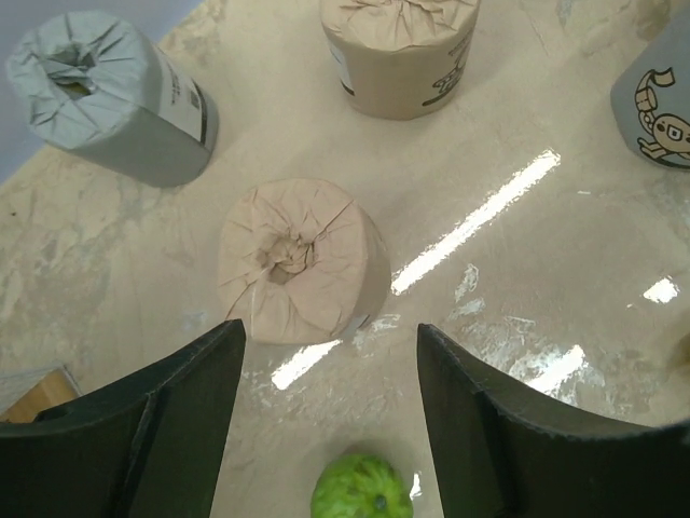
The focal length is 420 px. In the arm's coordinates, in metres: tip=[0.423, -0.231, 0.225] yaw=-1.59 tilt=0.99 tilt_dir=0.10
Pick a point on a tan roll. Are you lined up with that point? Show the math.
Tan roll: pixel (303, 264)
Going straight down, the gripper lands at: (386, 326)
Offset right in the picture ≈ -0.039 m
Offset up in the picture ≈ 0.037 m
Picture right, in the arm's axes = (cos(yaw), sin(yaw)) = (cos(-1.59), sin(-1.59)) = (-0.019, -1.000)
Picture up, in the arm's axes = (-sin(yaw), cos(yaw)) = (1.000, -0.019)
Move = offset right × picture right + offset up × picture up = -0.039 × (-0.019, -1.000) + 0.037 × (1.000, -0.019) = (0.038, 0.038) m
Target = tip + move = (0.423, -0.231) + (0.038, 0.038) = (0.461, -0.193) m
Length of the move = √(0.038² + 0.038²) = 0.054 m
Lined up (within 0.02 m)? 0.054 ≥ 0.02, so no
